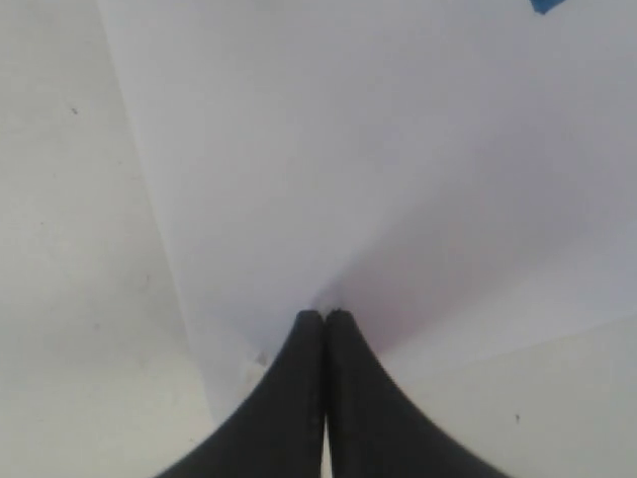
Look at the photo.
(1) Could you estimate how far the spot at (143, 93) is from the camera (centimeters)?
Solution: 10.8 cm or so.
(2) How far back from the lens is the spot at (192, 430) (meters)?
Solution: Roughly 0.126 m.
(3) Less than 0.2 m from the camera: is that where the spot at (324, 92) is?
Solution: yes
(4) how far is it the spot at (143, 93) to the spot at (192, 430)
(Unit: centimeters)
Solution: Looks like 8.1 cm.
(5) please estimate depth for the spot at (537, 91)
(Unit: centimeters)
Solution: About 12.5 cm from the camera.
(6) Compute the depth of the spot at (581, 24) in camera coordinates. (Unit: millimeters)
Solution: 124 mm from the camera.
